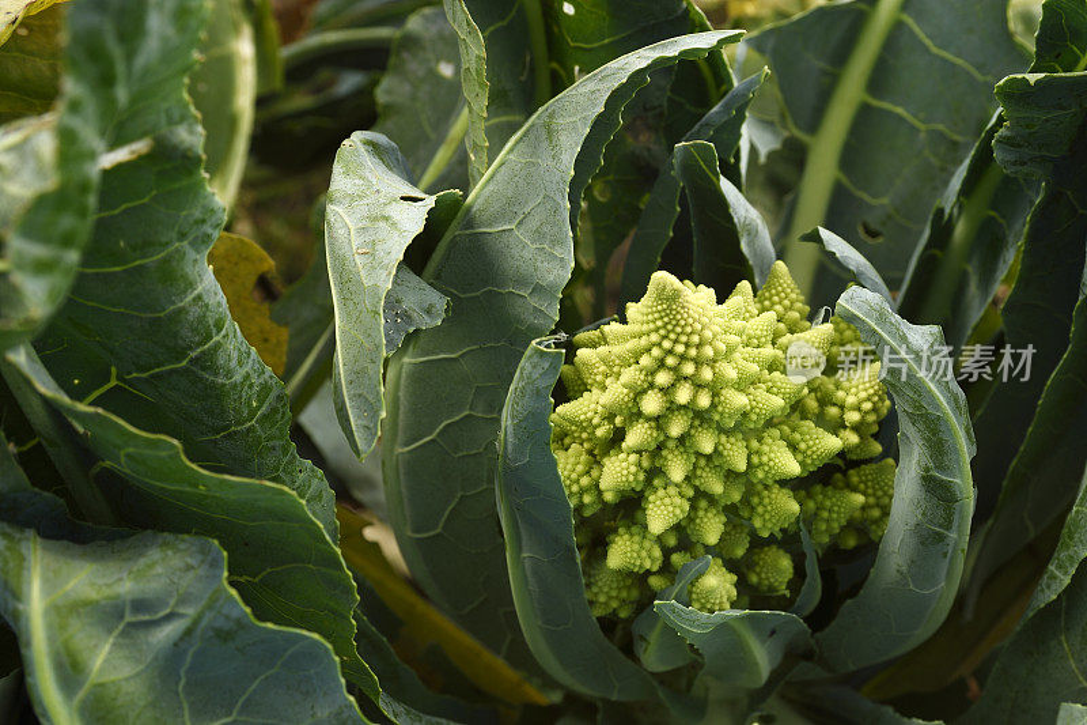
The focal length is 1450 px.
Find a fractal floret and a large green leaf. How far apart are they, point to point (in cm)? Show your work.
Fractal floret: at (718, 442), depth ≈ 53.4 cm
Large green leaf: at (491, 338), depth ≈ 55.8 cm
Difference in the image plane ≈ 9.3 cm
Depth difference = 55.8 − 53.4 = 2.4 cm
Distance = √(difference in the image plane² + depth difference²) = √(9.3² + 2.4²) = 9.6 cm
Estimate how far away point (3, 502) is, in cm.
49.9
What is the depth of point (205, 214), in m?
0.486
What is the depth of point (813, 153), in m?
0.707
